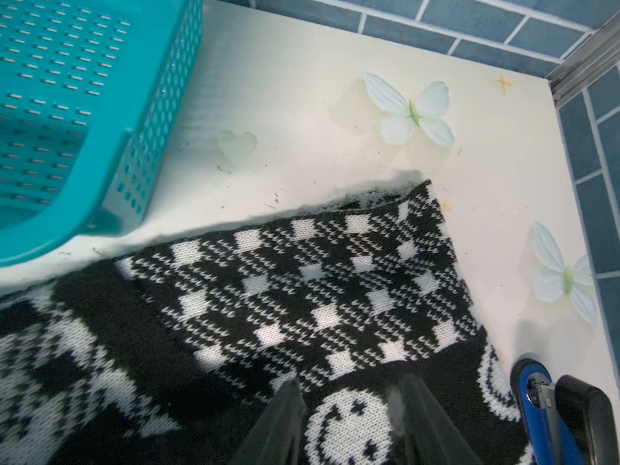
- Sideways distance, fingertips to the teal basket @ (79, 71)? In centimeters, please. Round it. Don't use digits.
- Left by twenty-two centimetres
